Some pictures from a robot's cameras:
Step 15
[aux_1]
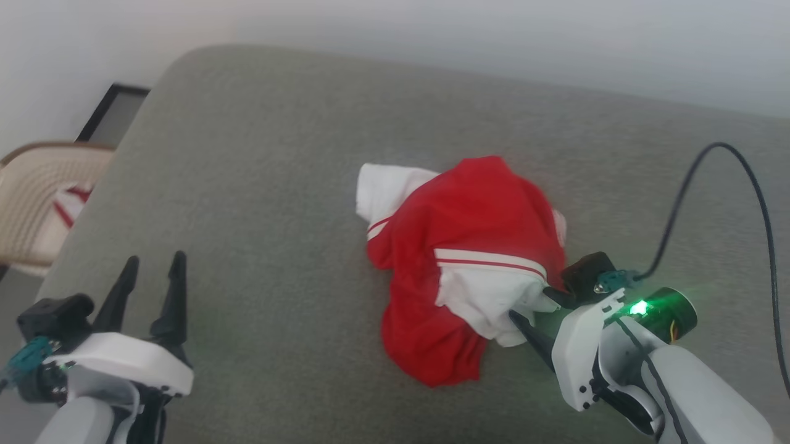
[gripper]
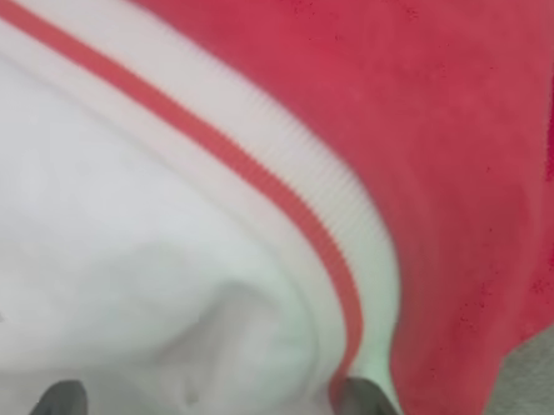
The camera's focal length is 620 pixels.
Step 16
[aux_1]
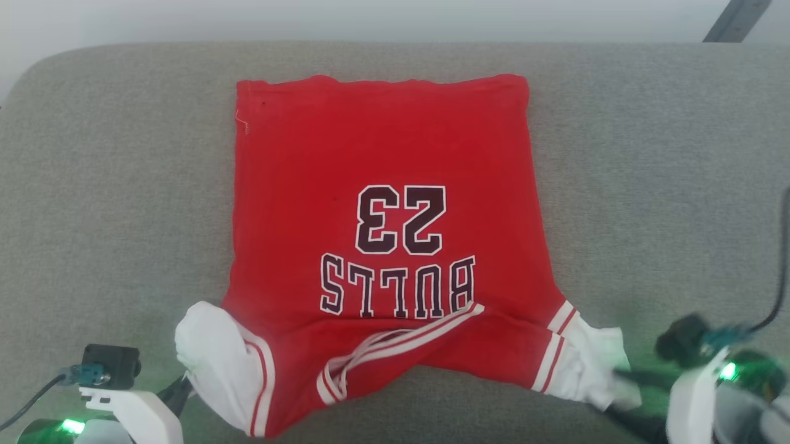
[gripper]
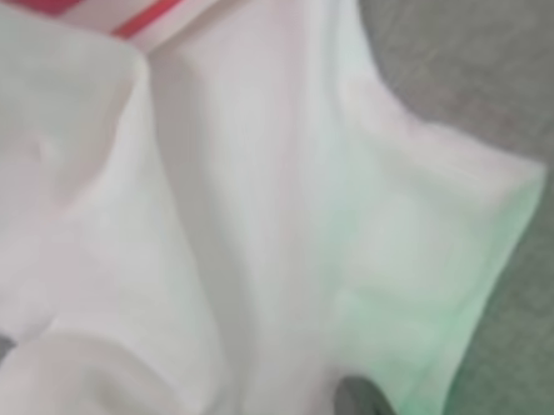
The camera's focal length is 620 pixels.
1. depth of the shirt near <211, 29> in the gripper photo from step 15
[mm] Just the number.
90
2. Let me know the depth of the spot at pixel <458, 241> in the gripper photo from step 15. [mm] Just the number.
100
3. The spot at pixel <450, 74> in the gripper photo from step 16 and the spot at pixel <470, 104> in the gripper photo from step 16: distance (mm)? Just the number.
5
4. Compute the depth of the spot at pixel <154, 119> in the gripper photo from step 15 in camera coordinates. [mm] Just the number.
87
